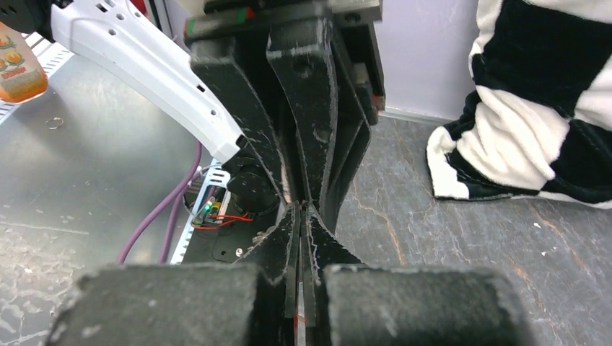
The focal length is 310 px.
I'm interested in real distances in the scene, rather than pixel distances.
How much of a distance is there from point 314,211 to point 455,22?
1.699ft

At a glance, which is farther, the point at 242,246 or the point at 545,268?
the point at 545,268

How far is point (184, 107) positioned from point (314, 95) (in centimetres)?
23.0

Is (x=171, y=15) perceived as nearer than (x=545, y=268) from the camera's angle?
No

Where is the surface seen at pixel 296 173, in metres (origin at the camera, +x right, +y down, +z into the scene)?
(-0.004, 0.000, 0.156)

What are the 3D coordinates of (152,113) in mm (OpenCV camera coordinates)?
(-257, -103, 526)

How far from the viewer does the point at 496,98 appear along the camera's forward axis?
443 millimetres

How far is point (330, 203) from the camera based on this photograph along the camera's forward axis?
0.567 ft

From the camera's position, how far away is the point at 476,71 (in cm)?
46.0

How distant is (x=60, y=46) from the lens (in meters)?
0.602

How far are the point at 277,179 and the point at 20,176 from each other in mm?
474

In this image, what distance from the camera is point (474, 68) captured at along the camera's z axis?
0.463m

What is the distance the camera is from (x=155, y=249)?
394 mm

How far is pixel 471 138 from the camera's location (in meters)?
0.491

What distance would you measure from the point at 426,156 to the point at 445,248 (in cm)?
16.7

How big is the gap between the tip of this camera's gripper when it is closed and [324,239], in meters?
0.054

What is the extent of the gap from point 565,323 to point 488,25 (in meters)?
0.409

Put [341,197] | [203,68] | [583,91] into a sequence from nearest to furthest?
[203,68], [341,197], [583,91]

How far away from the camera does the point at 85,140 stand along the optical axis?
0.481 meters

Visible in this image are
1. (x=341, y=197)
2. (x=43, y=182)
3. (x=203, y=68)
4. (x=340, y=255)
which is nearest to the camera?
(x=340, y=255)

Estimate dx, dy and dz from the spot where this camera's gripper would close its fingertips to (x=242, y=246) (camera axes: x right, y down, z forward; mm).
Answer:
(-79, 76, 253)

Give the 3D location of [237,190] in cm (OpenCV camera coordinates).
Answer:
(-7.8, 1.9, 36.1)

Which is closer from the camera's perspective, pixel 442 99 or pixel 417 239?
pixel 417 239

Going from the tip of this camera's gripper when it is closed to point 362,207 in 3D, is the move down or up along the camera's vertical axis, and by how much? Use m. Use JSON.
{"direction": "down", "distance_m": 0.033}

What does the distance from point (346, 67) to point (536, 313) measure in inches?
17.75

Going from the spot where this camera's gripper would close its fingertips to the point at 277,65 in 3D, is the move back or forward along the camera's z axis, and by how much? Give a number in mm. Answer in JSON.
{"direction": "back", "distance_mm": 41}

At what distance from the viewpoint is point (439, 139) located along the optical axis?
0.527m
